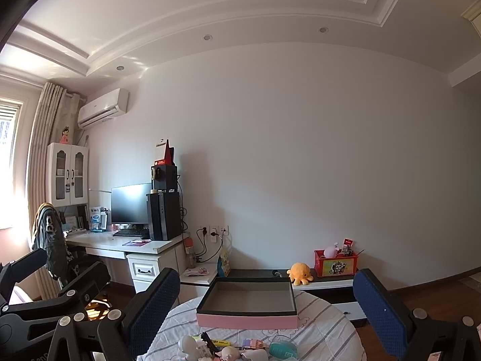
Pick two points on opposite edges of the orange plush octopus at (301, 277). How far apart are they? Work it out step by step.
Physical span ≈ 18.1 cm
Opposite edges: (294, 263), (305, 285)
Apparent span = √((305 − 294)² + (285 − 263)²) = 25 px
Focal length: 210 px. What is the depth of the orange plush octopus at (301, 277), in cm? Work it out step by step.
Depth = focal length × physical span / apparent span = 210 × 18.1 / 25 = 152.0 cm
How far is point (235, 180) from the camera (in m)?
1.73
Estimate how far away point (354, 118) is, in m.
1.63
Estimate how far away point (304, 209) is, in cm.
172.0
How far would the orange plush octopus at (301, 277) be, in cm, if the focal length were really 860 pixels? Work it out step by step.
Depth = focal length × physical span / apparent span = 860 × 18.1 / 25 = 622.6 cm
